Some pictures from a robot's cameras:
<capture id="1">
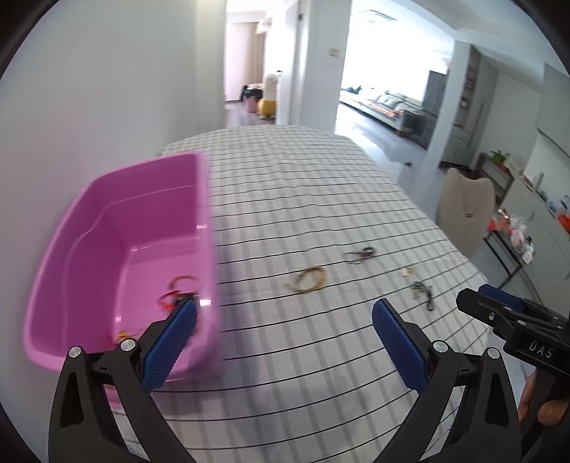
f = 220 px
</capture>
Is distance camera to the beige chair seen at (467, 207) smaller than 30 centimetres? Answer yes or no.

No

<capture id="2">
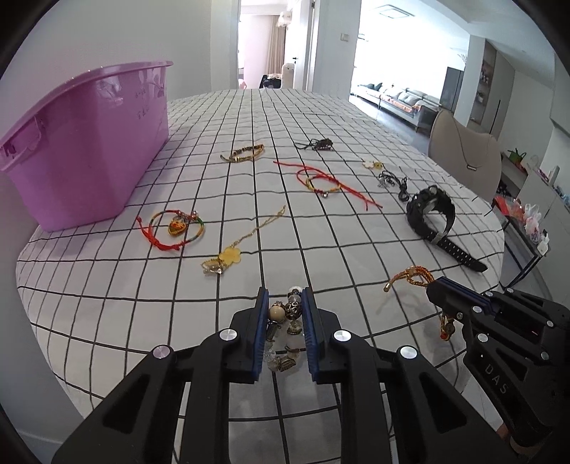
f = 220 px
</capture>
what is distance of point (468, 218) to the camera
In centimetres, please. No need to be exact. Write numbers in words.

Twenty-seven centimetres

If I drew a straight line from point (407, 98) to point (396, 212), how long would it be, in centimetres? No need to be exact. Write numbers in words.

Five hundred seventy-six centimetres

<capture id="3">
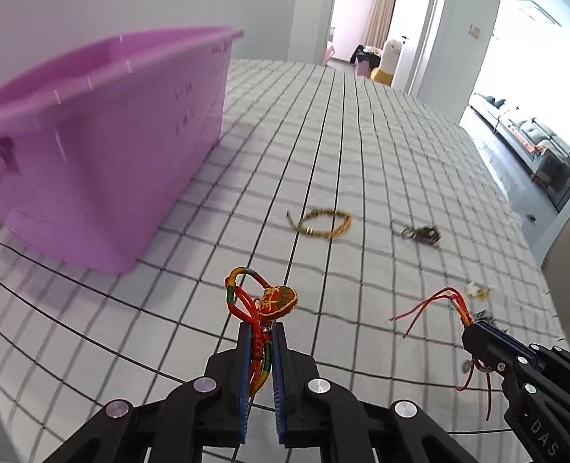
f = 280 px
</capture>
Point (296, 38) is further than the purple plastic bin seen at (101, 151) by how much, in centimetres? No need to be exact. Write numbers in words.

One hundred sixty-one centimetres

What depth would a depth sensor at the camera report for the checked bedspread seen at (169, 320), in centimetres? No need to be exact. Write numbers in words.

Twenty-two centimetres

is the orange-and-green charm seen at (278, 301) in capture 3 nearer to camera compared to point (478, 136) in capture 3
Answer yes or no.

Yes

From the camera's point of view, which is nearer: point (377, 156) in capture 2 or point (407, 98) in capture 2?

Point (377, 156) in capture 2

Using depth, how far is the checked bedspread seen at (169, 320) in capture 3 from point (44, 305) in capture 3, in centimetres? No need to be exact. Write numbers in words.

Fourteen centimetres

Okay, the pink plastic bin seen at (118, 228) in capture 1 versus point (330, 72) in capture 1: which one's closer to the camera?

The pink plastic bin seen at (118, 228) in capture 1

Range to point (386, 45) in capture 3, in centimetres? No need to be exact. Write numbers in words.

Two hundred ninety-eight centimetres

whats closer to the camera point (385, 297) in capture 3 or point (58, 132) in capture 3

Point (58, 132) in capture 3

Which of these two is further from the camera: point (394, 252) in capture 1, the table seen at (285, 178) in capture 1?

The table seen at (285, 178) in capture 1

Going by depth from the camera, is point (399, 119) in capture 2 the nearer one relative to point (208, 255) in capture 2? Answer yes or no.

No

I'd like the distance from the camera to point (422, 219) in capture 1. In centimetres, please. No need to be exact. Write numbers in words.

Fifty-six centimetres

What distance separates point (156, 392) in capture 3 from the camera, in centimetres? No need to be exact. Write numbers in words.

Seventeen centimetres

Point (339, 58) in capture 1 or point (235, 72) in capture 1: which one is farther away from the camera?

Point (235, 72) in capture 1

